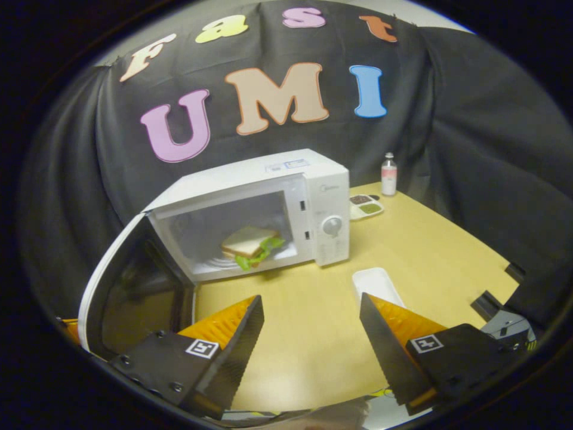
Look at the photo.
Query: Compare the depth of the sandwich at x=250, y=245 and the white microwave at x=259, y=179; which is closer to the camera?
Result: Going with the white microwave.
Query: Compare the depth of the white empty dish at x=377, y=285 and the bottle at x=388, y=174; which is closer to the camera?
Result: Going with the white empty dish.
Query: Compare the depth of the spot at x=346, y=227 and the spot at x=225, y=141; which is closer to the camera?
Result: Going with the spot at x=346, y=227.
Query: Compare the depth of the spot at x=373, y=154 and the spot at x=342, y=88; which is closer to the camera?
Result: Going with the spot at x=342, y=88.
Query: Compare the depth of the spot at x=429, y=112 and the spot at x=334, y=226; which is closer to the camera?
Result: Going with the spot at x=334, y=226.
